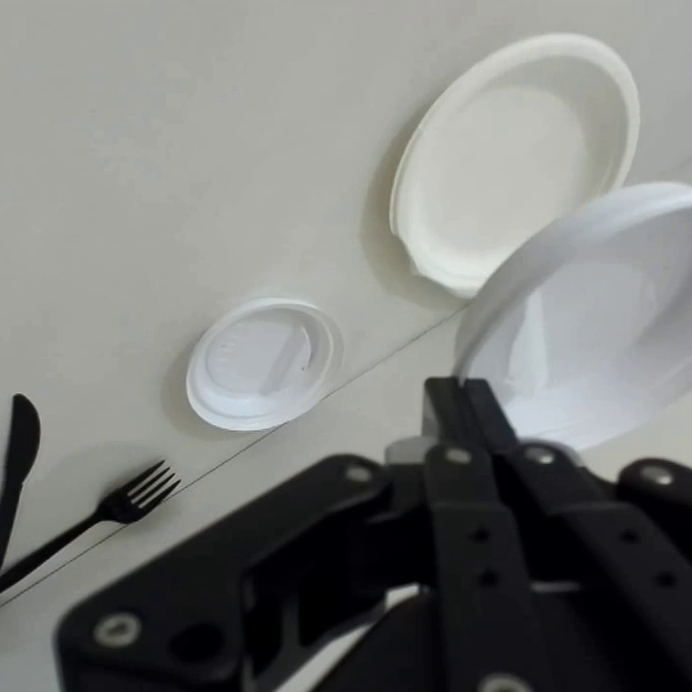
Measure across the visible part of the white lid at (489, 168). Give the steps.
Physical size ≈ 14.8 cm
Opposite edges: (399, 236), (626, 66)
Apparent size = √((626 − 399)² + (236 − 66)²) = 284 px
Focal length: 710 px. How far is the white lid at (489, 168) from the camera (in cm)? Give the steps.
Distance from the camera = focal length × physical size ÷ apparent size = 710 × 14.8 ÷ 284 = 37.0 cm
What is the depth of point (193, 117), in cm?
30.8
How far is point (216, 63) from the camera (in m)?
0.296
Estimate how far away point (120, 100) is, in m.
0.292
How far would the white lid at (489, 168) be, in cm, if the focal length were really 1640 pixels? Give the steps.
Distance from the camera = focal length × physical size ÷ apparent size = 1640 × 14.8 ÷ 284 = 85.5 cm
